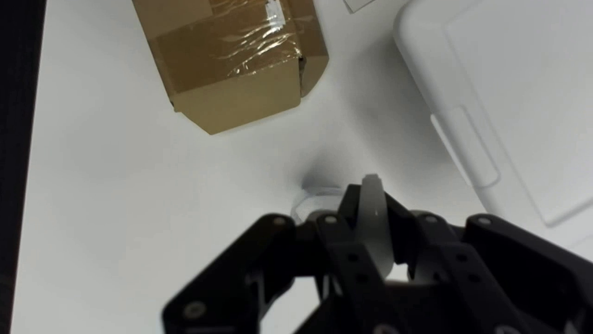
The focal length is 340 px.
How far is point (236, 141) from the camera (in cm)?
34.3
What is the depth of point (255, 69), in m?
0.28
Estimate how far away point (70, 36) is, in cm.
31.7
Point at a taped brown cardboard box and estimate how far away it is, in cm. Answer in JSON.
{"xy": [239, 51], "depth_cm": 27.5}
